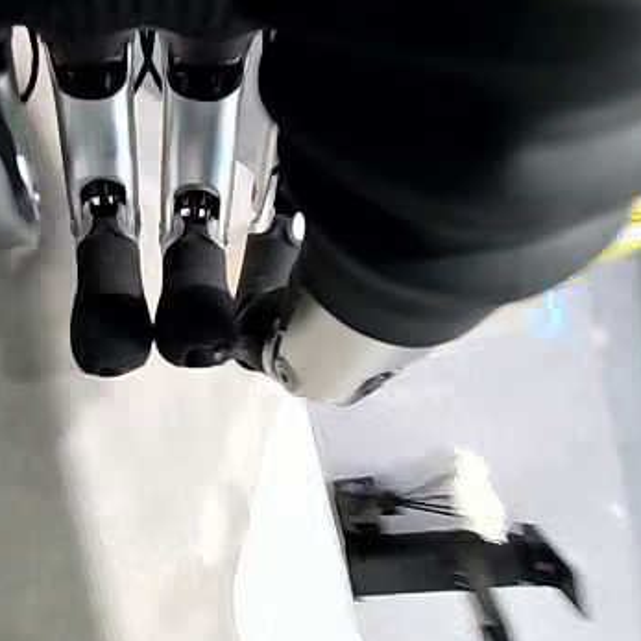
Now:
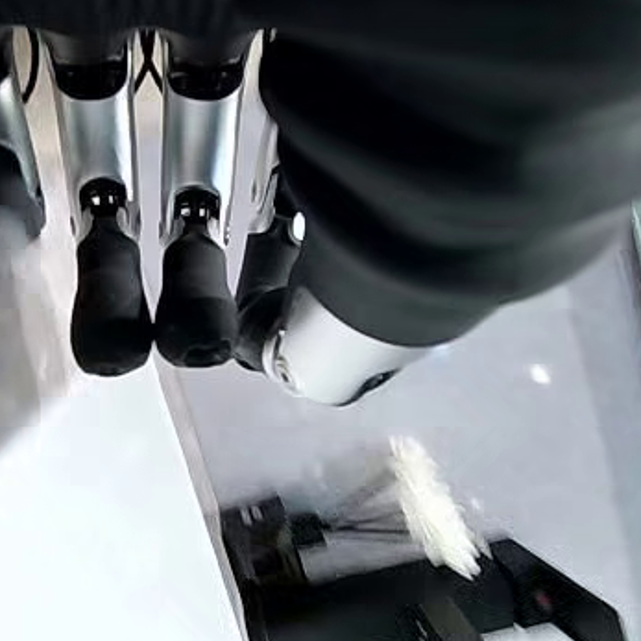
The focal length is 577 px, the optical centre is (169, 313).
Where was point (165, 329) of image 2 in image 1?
on the gripper
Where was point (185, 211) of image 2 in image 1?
on the gripper
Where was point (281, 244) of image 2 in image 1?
on the gripper
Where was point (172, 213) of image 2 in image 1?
on the gripper
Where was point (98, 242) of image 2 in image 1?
on the gripper
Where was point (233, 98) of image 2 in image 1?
on the gripper
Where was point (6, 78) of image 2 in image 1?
on the gripper
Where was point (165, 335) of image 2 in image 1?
on the gripper
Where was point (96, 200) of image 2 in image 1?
on the gripper
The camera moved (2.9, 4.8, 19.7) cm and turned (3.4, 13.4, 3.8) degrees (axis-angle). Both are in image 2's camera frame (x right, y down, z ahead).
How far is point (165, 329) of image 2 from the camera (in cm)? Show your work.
Match in image 1: it moves with the camera, so can't triangulate
Estimated depth ≈ 12.2 cm
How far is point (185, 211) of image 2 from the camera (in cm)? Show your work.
Match in image 1: it moves with the camera, so can't triangulate
Estimated depth ≈ 13.8 cm
